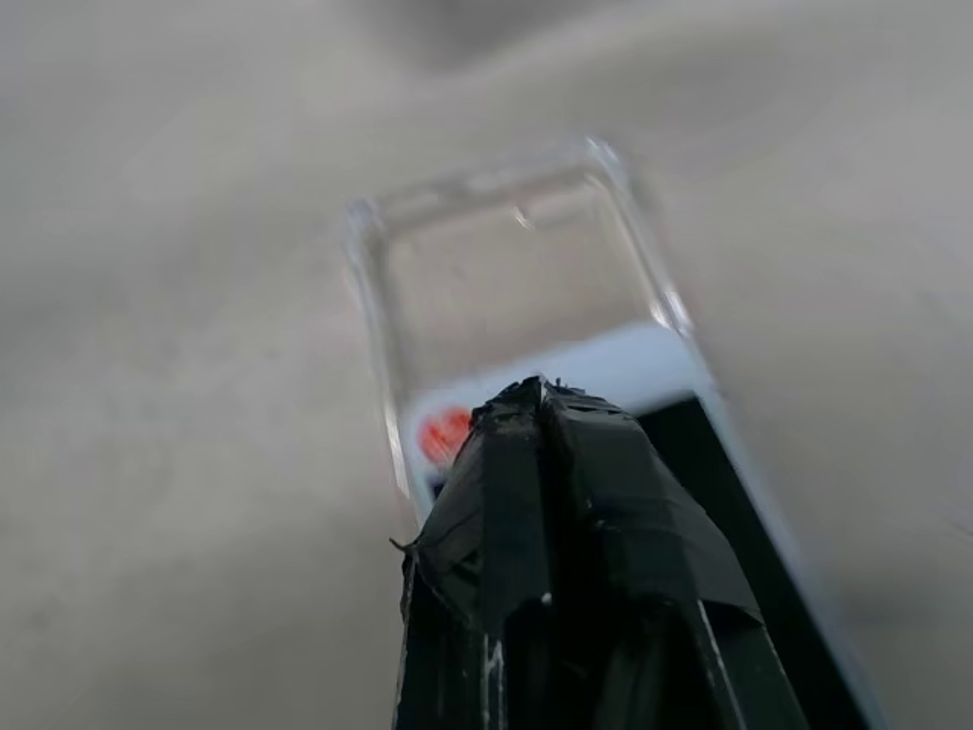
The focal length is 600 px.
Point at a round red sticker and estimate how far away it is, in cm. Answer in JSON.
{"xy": [444, 432], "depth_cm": 10.9}
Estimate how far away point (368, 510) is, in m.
0.107
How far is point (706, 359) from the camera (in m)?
0.114
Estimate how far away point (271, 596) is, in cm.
10.3
